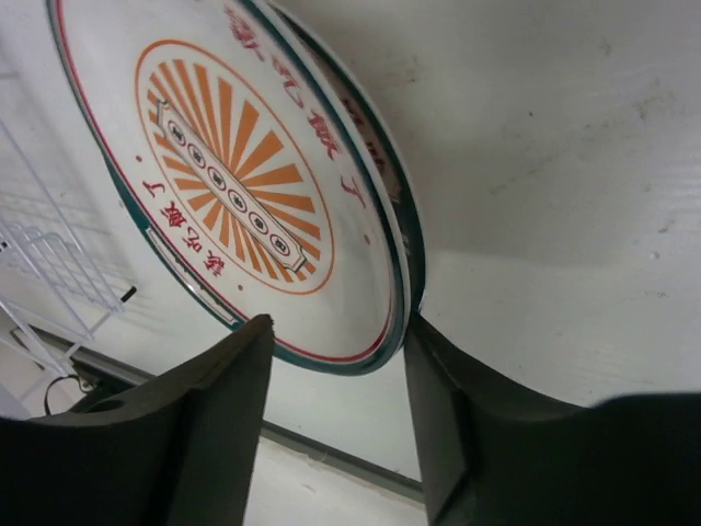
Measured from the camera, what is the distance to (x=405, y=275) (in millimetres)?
133

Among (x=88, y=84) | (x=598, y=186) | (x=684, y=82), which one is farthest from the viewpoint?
(x=88, y=84)

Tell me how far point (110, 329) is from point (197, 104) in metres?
0.39

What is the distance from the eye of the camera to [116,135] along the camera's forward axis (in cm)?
19.3

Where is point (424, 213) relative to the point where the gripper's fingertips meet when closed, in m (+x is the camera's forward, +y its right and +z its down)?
(0.008, 0.031, -0.038)

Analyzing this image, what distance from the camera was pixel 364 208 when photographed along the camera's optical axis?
125 millimetres

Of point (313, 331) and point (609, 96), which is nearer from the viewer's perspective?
point (609, 96)

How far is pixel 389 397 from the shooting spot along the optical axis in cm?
24.2

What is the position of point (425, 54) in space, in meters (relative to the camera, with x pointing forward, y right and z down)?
(0.124, 0.021, -0.061)

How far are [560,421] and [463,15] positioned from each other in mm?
109

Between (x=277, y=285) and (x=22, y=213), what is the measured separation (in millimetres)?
329

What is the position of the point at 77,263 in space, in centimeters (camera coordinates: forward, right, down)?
(38.0, -24.4, -0.2)

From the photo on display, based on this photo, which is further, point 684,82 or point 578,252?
point 578,252

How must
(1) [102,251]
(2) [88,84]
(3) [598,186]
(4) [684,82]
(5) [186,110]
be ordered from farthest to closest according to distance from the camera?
(1) [102,251] > (2) [88,84] > (5) [186,110] > (3) [598,186] > (4) [684,82]

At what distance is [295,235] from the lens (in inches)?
6.39

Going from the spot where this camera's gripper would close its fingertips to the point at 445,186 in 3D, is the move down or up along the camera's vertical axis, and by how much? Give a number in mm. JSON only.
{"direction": "up", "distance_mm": 46}

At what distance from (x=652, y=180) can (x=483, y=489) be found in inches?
3.80

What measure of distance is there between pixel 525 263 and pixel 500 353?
0.05 metres

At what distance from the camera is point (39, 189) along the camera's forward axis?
32.9 centimetres

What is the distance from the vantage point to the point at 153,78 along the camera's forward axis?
157 millimetres

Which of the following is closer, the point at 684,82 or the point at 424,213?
the point at 684,82

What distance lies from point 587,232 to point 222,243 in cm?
14.9

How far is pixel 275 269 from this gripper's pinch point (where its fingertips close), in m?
0.05

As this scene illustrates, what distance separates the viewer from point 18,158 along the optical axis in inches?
12.56

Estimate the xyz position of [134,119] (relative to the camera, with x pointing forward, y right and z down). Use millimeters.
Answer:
(181, -92, -62)

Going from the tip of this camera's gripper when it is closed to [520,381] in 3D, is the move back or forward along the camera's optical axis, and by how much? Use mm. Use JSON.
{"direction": "forward", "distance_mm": 33}

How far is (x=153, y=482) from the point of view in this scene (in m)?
0.06
